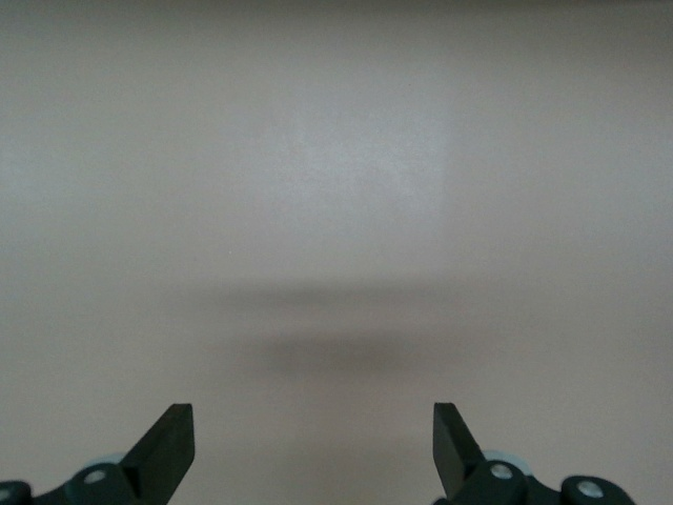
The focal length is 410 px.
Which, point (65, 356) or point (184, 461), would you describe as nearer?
point (184, 461)

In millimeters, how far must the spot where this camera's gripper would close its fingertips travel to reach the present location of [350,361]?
384

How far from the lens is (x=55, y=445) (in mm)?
557

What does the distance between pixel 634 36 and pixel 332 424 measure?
62.2 centimetres

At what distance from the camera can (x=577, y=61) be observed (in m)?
0.501

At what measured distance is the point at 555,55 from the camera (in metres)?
0.501

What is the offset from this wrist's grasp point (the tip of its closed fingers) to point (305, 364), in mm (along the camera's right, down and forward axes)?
(-35, 80, 377)

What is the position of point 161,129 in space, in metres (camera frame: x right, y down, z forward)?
(-0.227, -0.162, 0.517)

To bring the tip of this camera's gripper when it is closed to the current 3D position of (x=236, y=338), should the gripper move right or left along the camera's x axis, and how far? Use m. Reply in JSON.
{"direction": "left", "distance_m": 0.127}

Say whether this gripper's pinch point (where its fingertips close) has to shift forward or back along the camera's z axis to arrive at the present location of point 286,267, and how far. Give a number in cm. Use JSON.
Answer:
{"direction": "forward", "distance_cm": 36.6}

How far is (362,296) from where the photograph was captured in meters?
0.532

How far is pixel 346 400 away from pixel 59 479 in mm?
413

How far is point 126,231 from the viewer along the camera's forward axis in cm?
53.0

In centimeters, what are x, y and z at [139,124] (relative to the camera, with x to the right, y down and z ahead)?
(-25.6, -16.9, 51.7)

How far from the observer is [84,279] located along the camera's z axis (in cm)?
53.6

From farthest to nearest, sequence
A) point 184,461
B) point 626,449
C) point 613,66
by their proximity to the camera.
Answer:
point 626,449 > point 613,66 > point 184,461

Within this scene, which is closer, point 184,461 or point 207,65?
point 184,461

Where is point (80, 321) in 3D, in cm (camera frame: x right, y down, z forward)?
(-34.7, 8.6, 54.1)

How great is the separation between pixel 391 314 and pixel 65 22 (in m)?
0.552

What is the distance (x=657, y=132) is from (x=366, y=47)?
38.0 centimetres

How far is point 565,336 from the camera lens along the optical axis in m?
0.533

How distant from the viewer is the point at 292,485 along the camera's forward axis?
0.556 m

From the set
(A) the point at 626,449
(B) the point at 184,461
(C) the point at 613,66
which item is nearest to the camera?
(B) the point at 184,461

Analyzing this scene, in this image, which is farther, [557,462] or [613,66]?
[557,462]

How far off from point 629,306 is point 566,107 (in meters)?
0.270

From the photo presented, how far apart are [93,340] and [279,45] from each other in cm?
45.6

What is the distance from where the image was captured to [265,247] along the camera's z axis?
529 mm
